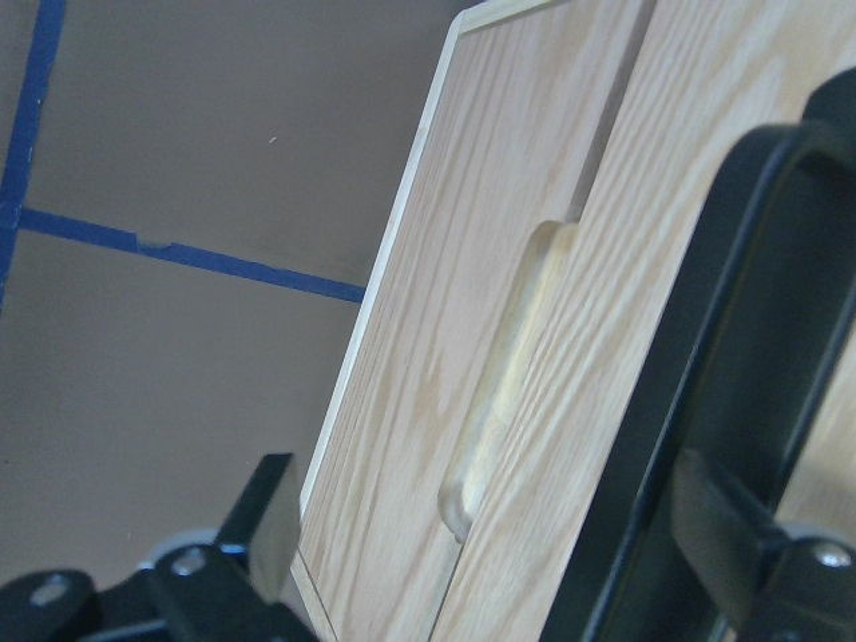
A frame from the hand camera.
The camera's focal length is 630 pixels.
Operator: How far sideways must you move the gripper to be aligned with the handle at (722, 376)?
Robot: right: 0.05 m
